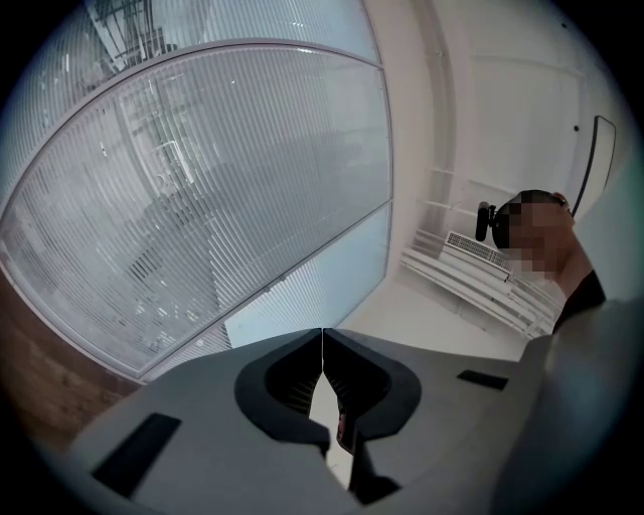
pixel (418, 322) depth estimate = 1673 millimeters
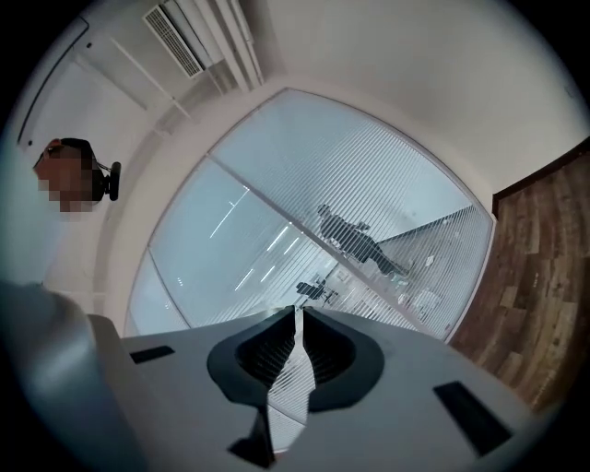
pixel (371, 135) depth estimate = 715 millimeters
